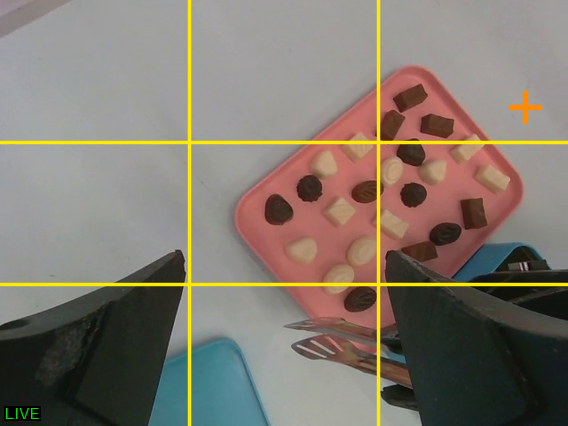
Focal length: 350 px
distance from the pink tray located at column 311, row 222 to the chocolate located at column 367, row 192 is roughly seven centimetres
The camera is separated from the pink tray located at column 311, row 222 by thirty-eight centimetres.
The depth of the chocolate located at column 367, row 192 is thirty-nine centimetres.
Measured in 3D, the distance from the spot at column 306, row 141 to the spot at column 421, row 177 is fourteen centimetres.
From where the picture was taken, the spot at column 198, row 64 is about thirty-nine centimetres away.
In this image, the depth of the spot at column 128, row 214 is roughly thirty-six centimetres.
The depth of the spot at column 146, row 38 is thirty-eight centimetres.
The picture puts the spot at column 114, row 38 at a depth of thirty-eight centimetres.
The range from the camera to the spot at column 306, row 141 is forty centimetres.
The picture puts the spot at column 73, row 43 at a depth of thirty-seven centimetres.
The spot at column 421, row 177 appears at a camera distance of forty-one centimetres.
